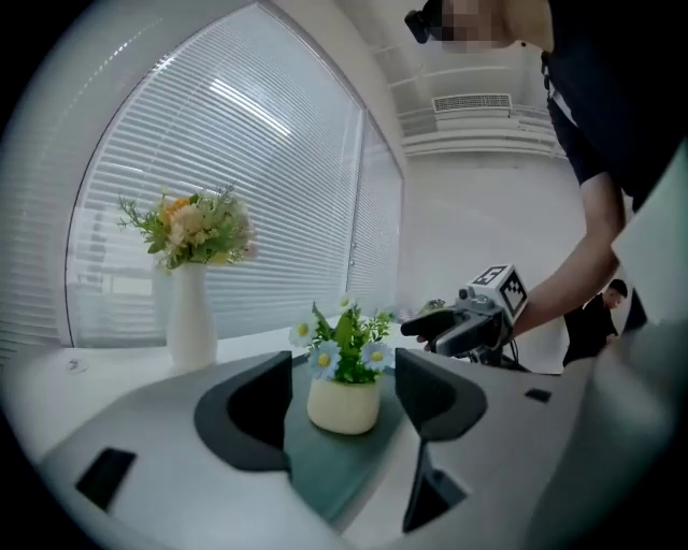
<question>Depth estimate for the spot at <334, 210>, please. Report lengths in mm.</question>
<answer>Looks like 781 mm.</answer>
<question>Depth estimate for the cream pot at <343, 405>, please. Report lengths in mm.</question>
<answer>Looks like 164 mm.</answer>
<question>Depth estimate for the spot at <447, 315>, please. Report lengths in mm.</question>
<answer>Looks like 250 mm.</answer>
